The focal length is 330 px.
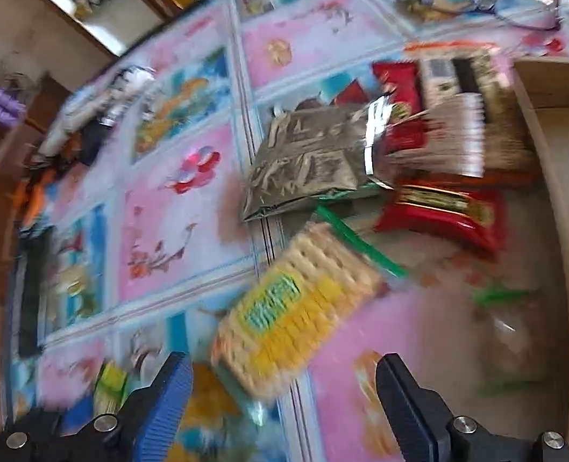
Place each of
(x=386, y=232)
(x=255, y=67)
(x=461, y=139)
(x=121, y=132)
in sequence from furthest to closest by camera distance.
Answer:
(x=121, y=132)
(x=255, y=67)
(x=386, y=232)
(x=461, y=139)

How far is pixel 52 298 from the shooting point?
29.5cm

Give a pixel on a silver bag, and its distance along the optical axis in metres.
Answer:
[315, 158], 0.182 metres

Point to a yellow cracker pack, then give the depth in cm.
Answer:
(294,308), 15.4 cm

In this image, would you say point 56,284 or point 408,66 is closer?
point 408,66

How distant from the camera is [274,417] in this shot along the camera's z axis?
15.5 cm

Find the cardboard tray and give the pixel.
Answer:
(557, 201)

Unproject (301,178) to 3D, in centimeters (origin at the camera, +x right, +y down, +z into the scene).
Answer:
(0.9, -2.9, 18.3)

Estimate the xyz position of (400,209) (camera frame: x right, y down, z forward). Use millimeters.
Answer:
(58, -11, 158)

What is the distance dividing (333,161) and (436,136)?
5.8 cm

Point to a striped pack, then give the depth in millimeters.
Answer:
(455,120), 129 millimeters

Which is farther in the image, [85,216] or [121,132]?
[121,132]

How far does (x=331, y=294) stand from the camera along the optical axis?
150 mm

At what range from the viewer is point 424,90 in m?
0.174

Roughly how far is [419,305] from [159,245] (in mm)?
188

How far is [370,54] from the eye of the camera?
0.230 m

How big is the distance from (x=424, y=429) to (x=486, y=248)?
4.21 inches

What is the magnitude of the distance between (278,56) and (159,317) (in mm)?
245

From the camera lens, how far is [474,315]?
0.136 m

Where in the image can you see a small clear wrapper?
[504, 330]

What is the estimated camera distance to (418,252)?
0.160 m

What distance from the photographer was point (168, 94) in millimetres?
334
